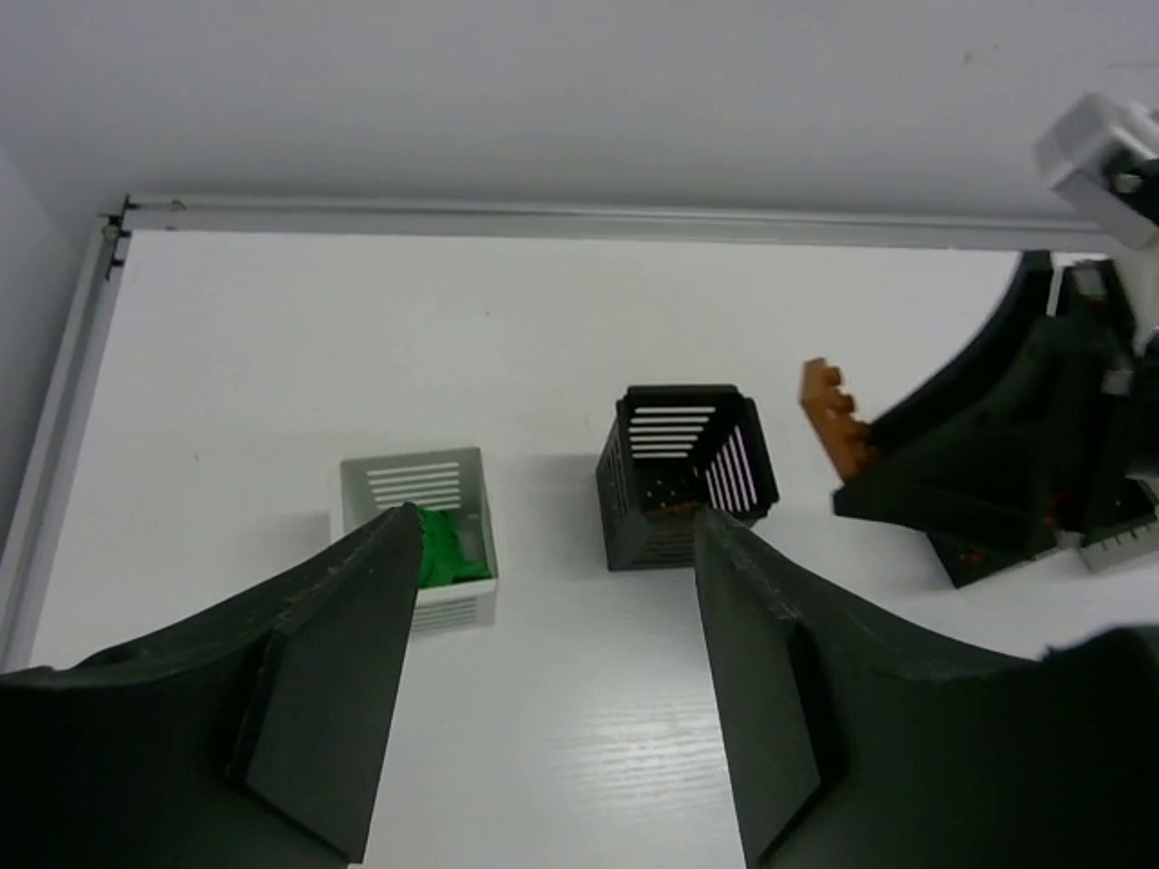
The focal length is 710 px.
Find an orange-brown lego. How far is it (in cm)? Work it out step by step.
Pixel: (826, 406)
Edges: (807, 363), (861, 468)
Span in the image = √((861 - 807)² + (468 - 363)²) = 118 px
Physical span ≈ 5.2 cm
Distance from the camera = focal length × physical span / span in the image = 710 × 5.2 / 118 = 31.3 cm
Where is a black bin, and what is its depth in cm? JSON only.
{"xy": [685, 448], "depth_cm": 48.7}
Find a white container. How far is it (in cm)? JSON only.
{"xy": [437, 480], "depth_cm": 41.3}
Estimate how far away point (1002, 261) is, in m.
0.670
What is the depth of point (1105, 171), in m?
0.213
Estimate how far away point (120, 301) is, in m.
0.514
